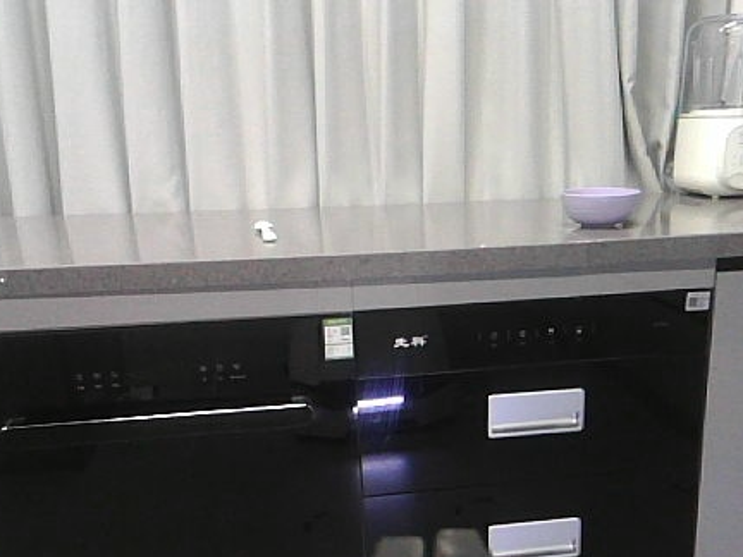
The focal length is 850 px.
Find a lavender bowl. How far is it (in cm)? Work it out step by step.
Position in the image: (597, 207)
Edge pixels: (564, 208), (635, 208)
Size in pixels = 635 - 564 = 71 px
Actual size ≈ 11.3 cm
Distance from the camera = focal length · actual size / size in pixels = 850 · 11.3 / 71 = 135.3 cm
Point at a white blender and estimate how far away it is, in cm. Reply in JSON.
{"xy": [730, 128], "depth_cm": 171.8}
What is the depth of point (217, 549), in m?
1.355
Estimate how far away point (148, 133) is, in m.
1.746
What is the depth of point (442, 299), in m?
1.304
